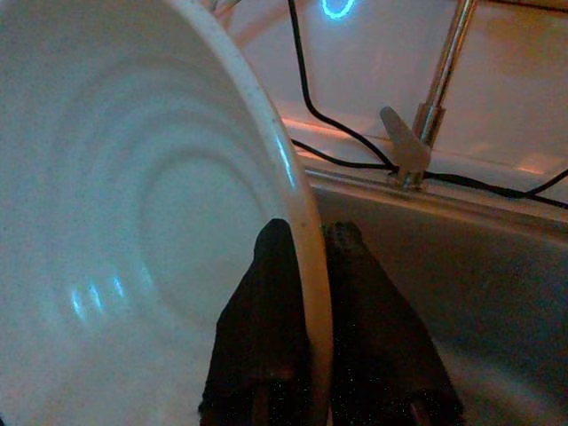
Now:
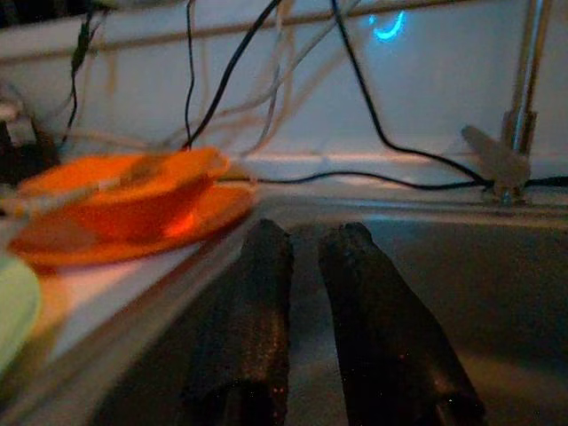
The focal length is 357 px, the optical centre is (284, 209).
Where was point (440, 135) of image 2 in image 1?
[362, 115]
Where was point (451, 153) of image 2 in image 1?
[368, 134]
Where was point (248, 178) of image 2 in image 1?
hidden
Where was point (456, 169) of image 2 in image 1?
[370, 150]
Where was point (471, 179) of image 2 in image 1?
[381, 162]
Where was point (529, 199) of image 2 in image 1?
[425, 188]
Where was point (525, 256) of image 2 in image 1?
[412, 237]
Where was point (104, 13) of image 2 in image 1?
out of view
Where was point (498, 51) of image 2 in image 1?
[425, 46]
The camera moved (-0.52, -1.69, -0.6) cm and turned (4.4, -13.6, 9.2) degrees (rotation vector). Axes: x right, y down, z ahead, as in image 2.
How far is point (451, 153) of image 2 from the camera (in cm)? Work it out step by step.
Match in image 1: (368, 134)
Lens distortion: small
With the camera's turn undone = (368, 134) rotated by (-4.4, 13.6, -9.2) degrees = (450, 137)
Parallax in y = 137 - 153 = -16 px
Pixels from centre = 137 - 209 = -72 px
Depth = (focal length · move down - pixels from centre · move ahead) / parallax = (357 · (-1.69) - (-72) · (-0.6)) / (-16) = (-603.33 - 43.2) / (-16) = -646.53 / (-16) = 40.4 cm
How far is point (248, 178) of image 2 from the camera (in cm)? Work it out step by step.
Match in image 1: hidden, so can't triangulate
Depth by eye ≈ 48.1 cm
